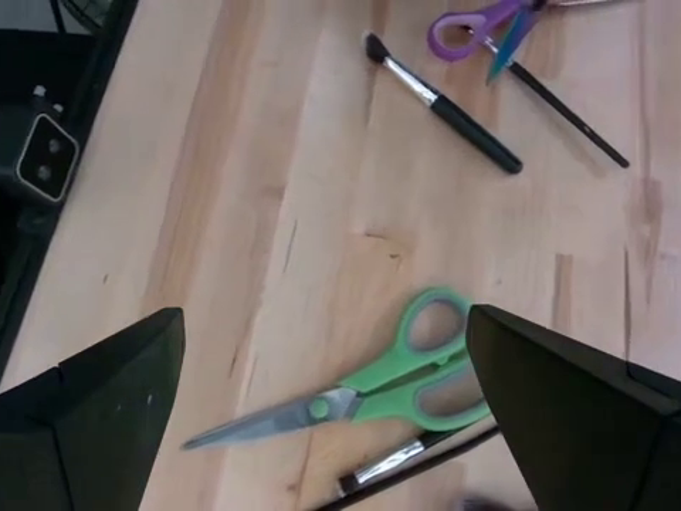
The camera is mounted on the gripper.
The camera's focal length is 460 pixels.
In this image, the depth of the green-handled scissors at x=389, y=386 is roughly 26.3 cm.
In the comparison between point x=603, y=219 and point x=47, y=260, the closer to the camera is point x=47, y=260.
Taking point x=636, y=447 as the reference, point x=273, y=210 is farther away by 22.4 cm.
Point x=98, y=40 lies at roughly 31.4 cm from the camera.
Seen from the camera, point x=633, y=452 lies at a depth of 7.2 cm.
